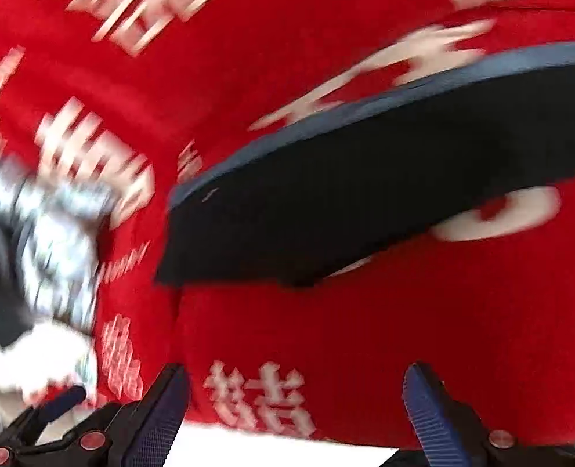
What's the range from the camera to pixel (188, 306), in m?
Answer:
0.560
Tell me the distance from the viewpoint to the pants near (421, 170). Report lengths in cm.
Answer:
33.4
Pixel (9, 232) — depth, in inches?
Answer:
25.5
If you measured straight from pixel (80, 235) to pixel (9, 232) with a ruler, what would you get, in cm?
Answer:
18.9
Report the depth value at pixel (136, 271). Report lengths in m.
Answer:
0.694
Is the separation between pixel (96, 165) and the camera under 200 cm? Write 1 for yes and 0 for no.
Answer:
1
